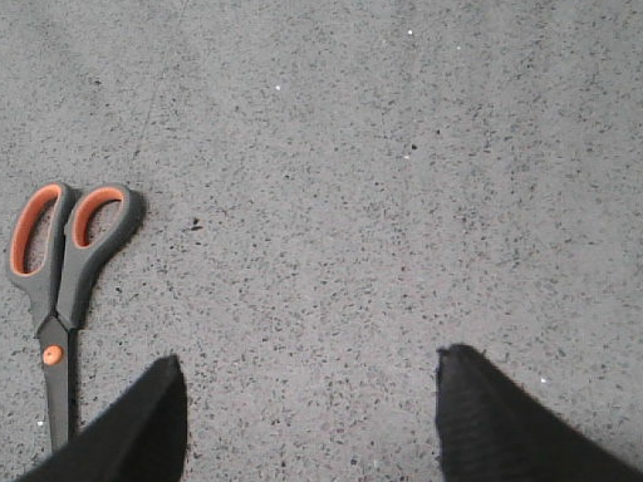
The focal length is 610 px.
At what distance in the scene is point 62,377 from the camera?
0.308 m

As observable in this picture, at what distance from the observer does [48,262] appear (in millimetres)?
346

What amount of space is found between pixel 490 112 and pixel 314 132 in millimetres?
104

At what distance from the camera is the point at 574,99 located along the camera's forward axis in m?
0.347

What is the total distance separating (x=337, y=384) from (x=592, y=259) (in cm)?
13.2

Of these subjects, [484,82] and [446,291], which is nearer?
[446,291]

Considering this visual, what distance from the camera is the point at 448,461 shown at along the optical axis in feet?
0.361

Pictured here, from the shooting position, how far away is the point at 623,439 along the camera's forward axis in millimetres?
243

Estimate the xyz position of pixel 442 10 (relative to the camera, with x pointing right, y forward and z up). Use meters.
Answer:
(0.083, 0.420, 0.157)

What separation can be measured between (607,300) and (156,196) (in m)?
0.254

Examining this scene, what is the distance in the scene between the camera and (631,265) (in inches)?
11.16

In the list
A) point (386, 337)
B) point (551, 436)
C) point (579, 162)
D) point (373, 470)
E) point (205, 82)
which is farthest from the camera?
point (205, 82)

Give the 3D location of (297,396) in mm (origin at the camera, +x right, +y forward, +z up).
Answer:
(-11, 282, -71)

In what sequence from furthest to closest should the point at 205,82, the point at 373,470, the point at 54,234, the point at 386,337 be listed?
the point at 205,82 > the point at 54,234 > the point at 386,337 > the point at 373,470

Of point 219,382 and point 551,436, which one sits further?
point 219,382

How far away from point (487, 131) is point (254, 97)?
156 mm

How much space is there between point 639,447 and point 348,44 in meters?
0.298

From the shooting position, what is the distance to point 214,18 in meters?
0.476

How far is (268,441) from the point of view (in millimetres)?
273

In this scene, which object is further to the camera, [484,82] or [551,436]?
[484,82]

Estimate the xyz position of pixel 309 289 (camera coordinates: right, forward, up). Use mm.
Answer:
(-6, 313, -25)

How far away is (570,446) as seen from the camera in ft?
0.261

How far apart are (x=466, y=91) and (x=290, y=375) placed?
201mm
